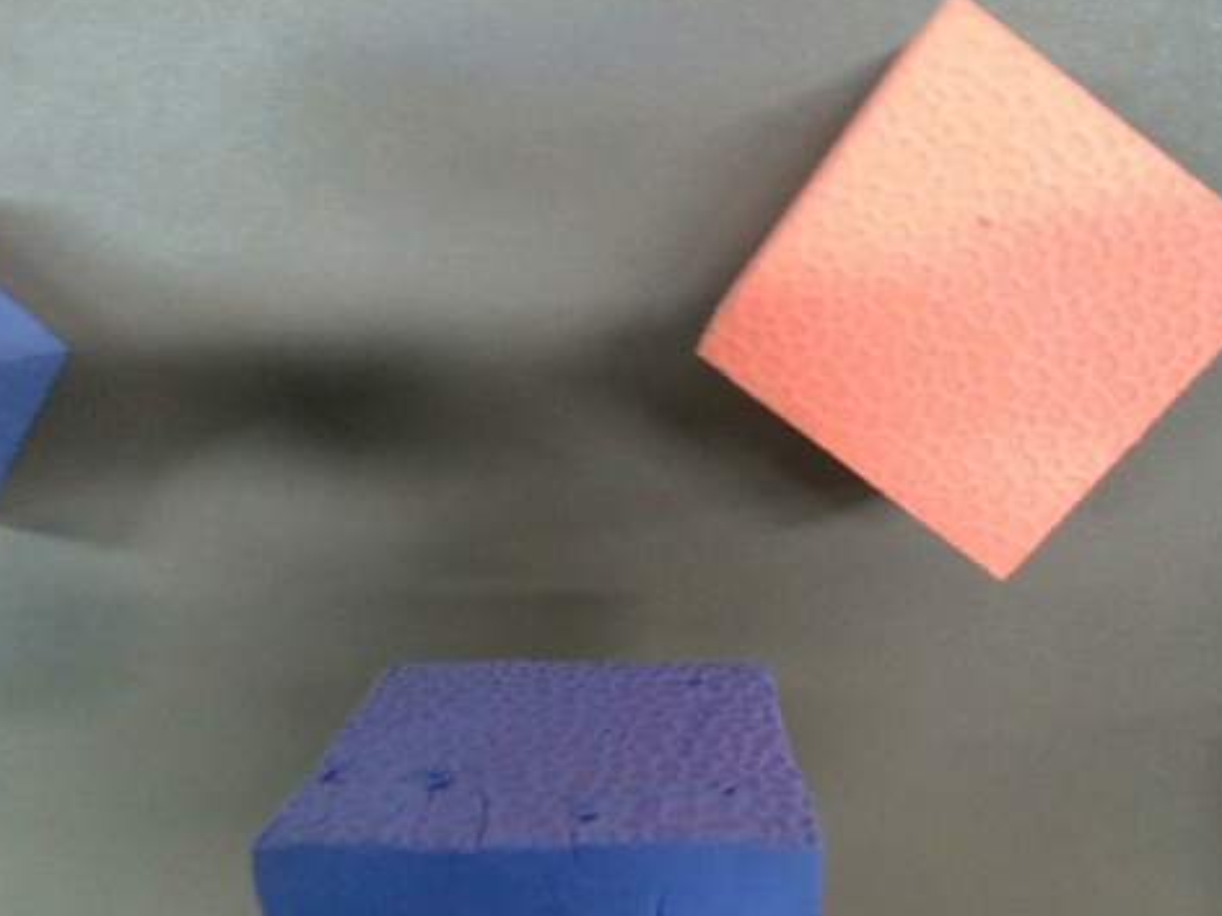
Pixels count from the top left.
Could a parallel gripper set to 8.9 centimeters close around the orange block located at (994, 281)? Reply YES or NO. YES
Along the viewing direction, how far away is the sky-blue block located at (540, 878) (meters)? roughly 0.108 meters
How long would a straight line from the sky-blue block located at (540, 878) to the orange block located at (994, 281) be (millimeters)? roughly 98 millimeters
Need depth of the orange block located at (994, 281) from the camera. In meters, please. roughly 0.139 meters
